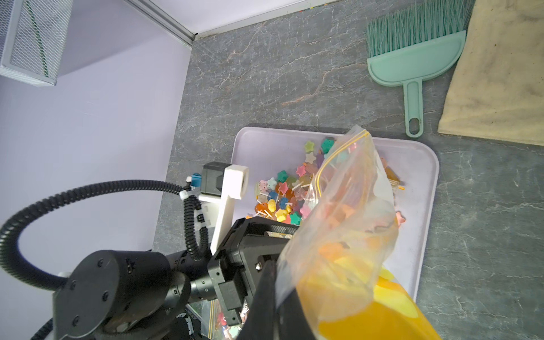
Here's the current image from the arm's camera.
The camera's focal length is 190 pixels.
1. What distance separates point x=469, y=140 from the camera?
Approx. 25.1cm.
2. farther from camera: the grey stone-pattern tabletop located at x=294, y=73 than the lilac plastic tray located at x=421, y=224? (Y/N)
Y.
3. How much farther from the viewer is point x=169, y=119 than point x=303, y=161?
Approx. 28.9cm.
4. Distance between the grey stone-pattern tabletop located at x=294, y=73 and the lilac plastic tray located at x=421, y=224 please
Approx. 33.4cm.
